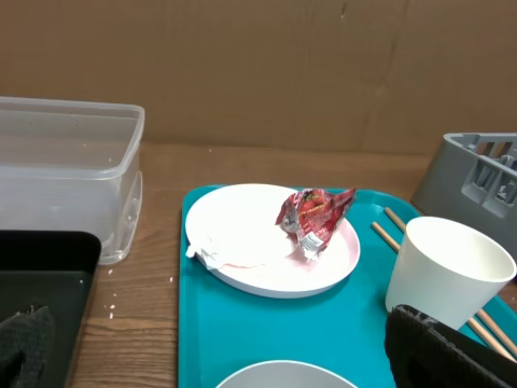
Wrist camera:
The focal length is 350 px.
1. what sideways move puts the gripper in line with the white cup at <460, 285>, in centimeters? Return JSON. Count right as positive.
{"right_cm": 17.2}
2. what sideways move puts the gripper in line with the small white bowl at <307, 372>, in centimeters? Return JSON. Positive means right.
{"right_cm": 5.4}
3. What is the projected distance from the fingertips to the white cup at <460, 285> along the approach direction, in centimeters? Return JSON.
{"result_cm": 12.4}
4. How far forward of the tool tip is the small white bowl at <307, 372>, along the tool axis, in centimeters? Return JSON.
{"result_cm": 7.3}
